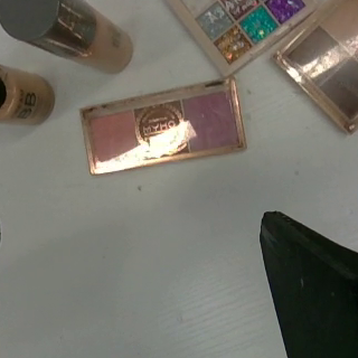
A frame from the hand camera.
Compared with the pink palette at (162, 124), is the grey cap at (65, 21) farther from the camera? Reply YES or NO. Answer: NO
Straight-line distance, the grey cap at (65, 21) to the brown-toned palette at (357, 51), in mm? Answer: About 172 millimeters
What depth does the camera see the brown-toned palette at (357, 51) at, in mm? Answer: About 263 millimeters
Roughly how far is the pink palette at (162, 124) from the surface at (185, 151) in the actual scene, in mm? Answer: About 23 millimeters
